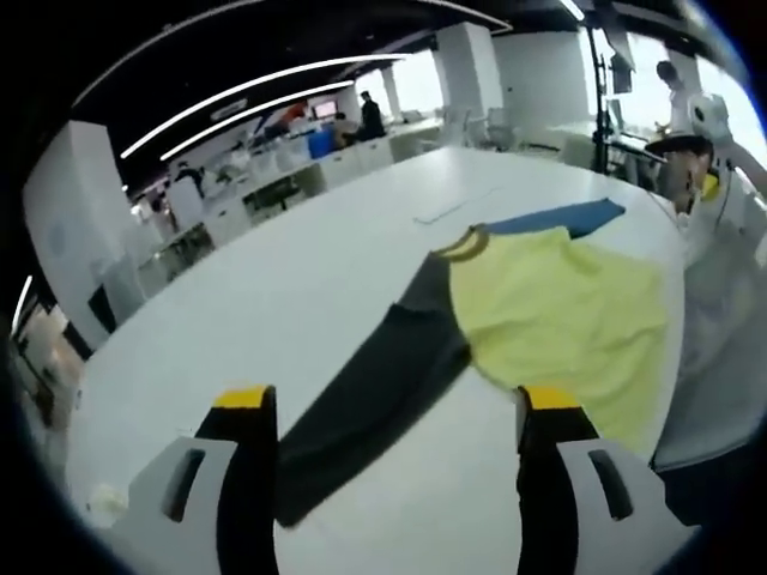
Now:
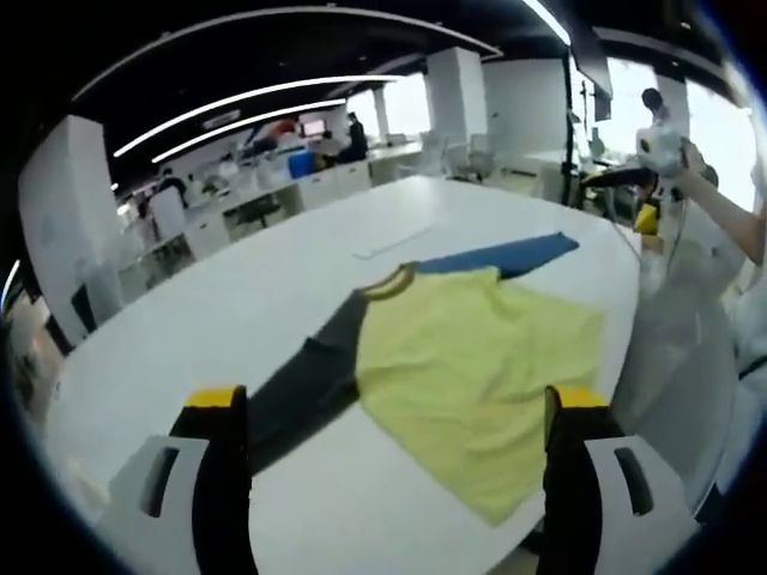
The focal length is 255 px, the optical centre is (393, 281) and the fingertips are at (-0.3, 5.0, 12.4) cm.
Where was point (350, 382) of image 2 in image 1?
[463, 344]
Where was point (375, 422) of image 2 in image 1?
[495, 382]
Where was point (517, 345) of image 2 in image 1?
[604, 298]
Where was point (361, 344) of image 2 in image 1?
[455, 306]
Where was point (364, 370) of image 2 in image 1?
[471, 331]
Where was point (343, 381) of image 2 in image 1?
[455, 344]
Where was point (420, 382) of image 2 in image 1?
[529, 339]
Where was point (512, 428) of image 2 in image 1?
[615, 376]
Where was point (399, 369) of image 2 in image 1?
[507, 327]
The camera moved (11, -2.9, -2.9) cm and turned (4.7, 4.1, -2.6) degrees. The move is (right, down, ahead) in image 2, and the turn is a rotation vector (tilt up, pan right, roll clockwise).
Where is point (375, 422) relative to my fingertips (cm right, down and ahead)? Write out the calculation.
Match in image 1: (495, 382)
Lens distortion: too large to triangulate
Estimated depth ≈ 26.8 cm
Right of the camera ≈ -2.2 cm
Down from the camera ≈ 16.6 cm
From the fingertips = (right, down, depth) - fingertips = (-2.2, 16.6, 26.8) - (-0.3, 5.0, 12.4) = (-1.9, 11.6, 14.4) cm
Would closing now pinch that exact spot? no
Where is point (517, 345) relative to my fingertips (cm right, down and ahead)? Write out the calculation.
Match in image 1: (604, 298)
Lens distortion: too large to triangulate
Estimated depth ≈ 32.0 cm
Right of the camera ≈ 17.3 cm
Down from the camera ≈ 9.0 cm
From the fingertips = (right, down, depth) - fingertips = (17.3, 9.0, 32.0) - (-0.3, 5.0, 12.4) = (17.6, 4.0, 19.6) cm
Would closing now pinch that exact spot? no
